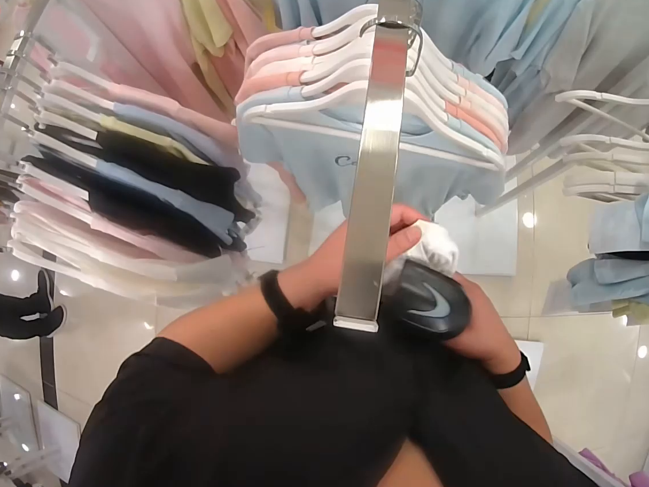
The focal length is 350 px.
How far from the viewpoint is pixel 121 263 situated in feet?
1.452

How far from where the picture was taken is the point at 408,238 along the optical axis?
13.42 inches

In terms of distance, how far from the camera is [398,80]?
0.221 metres

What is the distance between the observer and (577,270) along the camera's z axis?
1.497 feet

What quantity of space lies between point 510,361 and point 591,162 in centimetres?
32.0

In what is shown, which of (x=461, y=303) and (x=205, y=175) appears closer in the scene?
(x=461, y=303)

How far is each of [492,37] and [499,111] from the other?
0.158 m

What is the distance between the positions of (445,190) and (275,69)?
345 mm

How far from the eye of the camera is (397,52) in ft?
0.731

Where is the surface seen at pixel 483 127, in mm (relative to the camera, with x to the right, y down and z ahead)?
(208, -150, 412)

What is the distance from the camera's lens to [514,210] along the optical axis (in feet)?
4.637

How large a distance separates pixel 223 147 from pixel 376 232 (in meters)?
0.510

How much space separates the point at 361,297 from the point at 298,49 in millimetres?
353

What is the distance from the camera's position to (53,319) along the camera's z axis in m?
1.457

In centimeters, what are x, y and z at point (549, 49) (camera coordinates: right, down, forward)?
(39.1, -32.7, 45.0)

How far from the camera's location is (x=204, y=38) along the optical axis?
509mm

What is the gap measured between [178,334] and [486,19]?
61.9 centimetres

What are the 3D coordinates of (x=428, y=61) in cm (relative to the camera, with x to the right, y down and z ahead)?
(11.9, -20.6, 35.2)

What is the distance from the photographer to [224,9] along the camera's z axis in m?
0.448
